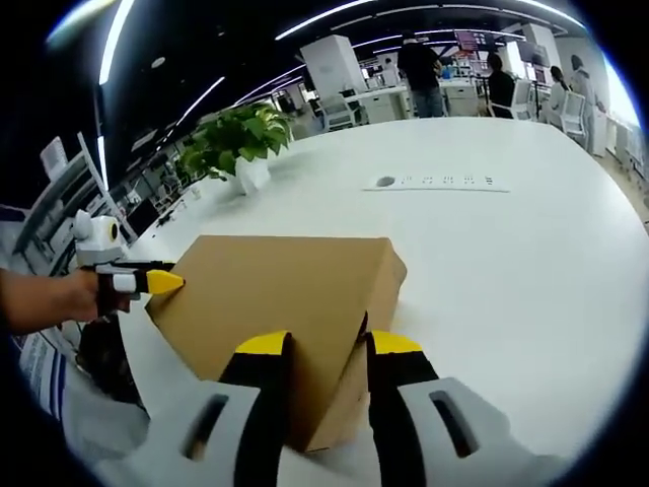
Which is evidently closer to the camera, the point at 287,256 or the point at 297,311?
the point at 297,311

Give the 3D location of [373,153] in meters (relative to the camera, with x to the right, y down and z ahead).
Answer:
(0.138, -0.245, 0.564)

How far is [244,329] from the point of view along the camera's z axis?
0.133 metres

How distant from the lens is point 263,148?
58.4 centimetres

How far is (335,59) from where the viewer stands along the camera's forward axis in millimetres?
3808

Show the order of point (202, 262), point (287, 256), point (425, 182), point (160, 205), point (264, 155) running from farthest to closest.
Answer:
1. point (160, 205)
2. point (264, 155)
3. point (425, 182)
4. point (202, 262)
5. point (287, 256)

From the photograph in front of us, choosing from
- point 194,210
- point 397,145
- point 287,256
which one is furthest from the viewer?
point 194,210

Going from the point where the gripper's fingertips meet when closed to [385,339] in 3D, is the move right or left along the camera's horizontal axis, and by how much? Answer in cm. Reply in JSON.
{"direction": "right", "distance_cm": 1.9}

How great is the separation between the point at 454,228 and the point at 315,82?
5.793 meters

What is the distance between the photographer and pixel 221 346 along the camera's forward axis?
13.3 centimetres

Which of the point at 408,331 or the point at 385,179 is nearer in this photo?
the point at 408,331

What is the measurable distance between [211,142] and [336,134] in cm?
59.8

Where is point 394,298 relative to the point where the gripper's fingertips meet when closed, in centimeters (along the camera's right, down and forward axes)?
(4.5, -0.8, 3.4)

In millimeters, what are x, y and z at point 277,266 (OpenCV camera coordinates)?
(-39, 22, 172)

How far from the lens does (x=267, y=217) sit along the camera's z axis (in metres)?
0.483

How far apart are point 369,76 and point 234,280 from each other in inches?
245.28

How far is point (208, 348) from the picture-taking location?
136 mm

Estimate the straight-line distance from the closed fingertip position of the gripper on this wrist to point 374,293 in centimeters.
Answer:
2.9

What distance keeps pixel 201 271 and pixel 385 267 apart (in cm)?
20.4

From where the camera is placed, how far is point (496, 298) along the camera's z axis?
16.4cm

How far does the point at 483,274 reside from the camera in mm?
191

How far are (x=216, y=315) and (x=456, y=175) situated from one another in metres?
0.444

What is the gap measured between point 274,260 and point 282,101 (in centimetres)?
646.2

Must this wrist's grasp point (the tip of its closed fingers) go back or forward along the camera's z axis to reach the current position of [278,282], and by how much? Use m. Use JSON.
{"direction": "forward", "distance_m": 0.029}

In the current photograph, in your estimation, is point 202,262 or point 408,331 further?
point 202,262

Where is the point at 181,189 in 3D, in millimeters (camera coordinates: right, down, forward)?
(-3971, -1394, 4810)

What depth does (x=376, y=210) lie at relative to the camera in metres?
0.353
